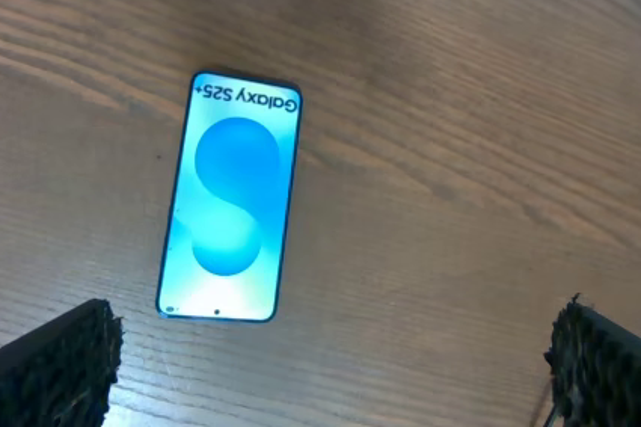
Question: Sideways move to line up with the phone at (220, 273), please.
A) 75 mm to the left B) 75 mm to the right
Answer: A

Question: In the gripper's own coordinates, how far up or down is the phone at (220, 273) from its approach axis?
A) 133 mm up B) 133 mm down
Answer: B

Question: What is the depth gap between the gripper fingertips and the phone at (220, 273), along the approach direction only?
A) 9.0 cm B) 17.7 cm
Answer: B

